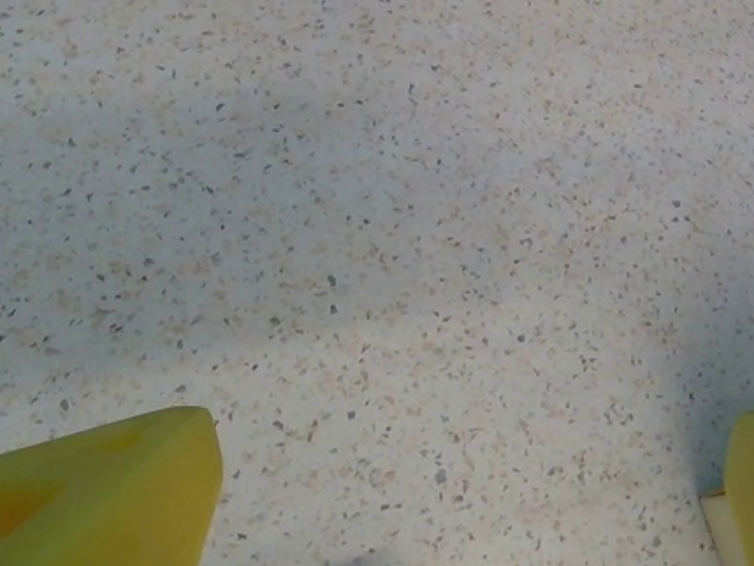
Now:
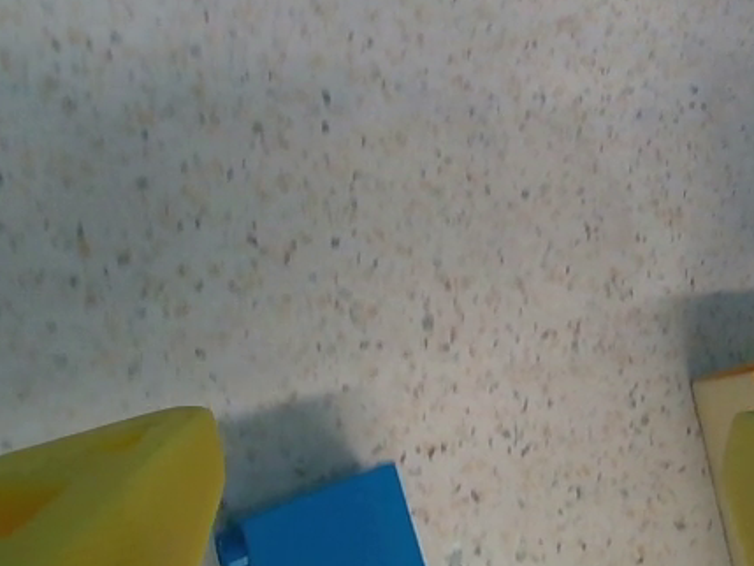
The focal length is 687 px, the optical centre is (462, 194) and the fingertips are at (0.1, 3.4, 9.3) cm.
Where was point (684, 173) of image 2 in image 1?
[673, 289]
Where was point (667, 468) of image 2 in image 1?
out of view
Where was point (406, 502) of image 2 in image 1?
out of view
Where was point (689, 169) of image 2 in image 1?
[678, 284]
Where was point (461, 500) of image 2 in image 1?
out of view
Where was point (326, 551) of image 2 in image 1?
out of view
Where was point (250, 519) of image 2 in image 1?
out of view
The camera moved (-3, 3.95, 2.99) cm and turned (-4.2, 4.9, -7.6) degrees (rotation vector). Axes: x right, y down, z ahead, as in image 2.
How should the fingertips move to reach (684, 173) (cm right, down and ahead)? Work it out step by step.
Match in image 1: (673, 289)
Lens distortion: small
Without the rotation = (673, 289) rotated by (4.2, -4.9, 7.6) degrees = (598, 259)
Shift in x = 598 - 684 = -86 px
Pixels from centre = 598 - 462 = 136 px
Depth = (focal length * move right - pixels from centre * move ahead) / shift = (687 * (-3) - 136 * 2.99) / (-86) = (-2061 - 406.64) / (-86) = -2467.64 / (-86) = 28.7 cm
Right of the camera = (x - centre x) * depth / focal length = (684 - 462) * 28.7 / 687 = 9.3 cm
Down from the camera = (y - centre y) * depth / focal length = (173 - 194) * 28.7 / 687 = -0.9 cm
From the fingertips = (right, down, depth) - fingertips = (9.3, -0.9, 28.7) - (0.1, 3.4, 9.3) = (9.2, -4.3, 19.4) cm
Between the fingers? no
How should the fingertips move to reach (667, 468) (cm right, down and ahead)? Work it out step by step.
Match in image 1: out of view, so can't triangulate
Depth ≈ 23.6 cm
Right of the camera = (x - centre x) * depth / focal length = (667 - 462) * 23.6 / 687 = 7.0 cm
Down from the camera = (y - centre y) * depth / focal length = (468 - 194) * 23.6 / 687 = 9.4 cm
From the fingertips = (right, down, depth) - fingertips = (7.0, 9.4, 23.6) - (0.1, 3.4, 9.3) = (6.9, 6.0, 14.3) cm
Between the fingers? no
